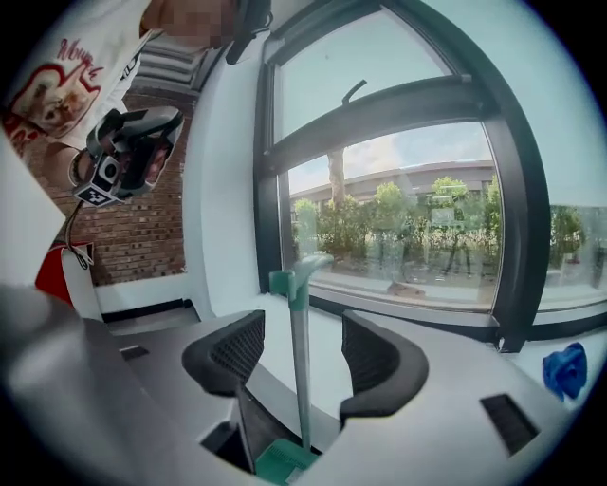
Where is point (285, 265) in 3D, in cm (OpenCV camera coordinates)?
(-9.4, 12.9, 76.1)

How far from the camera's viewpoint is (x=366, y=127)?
367 mm

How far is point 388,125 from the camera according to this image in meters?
0.334

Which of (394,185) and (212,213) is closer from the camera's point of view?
(394,185)

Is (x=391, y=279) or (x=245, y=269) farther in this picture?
(x=245, y=269)

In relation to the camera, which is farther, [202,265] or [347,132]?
[202,265]

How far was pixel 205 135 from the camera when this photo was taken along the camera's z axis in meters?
0.464

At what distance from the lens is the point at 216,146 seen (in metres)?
0.503

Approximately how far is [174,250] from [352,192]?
5.504 ft

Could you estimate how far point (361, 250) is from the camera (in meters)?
0.499

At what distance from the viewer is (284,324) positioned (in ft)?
1.470

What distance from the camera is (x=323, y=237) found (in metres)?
0.601

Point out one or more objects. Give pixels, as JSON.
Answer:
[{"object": "pan", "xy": [282, 462]}, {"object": "handle", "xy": [301, 333]}]

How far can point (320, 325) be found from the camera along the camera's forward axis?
0.441 metres

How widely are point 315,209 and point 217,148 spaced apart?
515 millimetres

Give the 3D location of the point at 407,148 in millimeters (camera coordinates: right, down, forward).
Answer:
(328, -290, 339)

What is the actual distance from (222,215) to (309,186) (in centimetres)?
39.9

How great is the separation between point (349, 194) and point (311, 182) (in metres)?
0.188
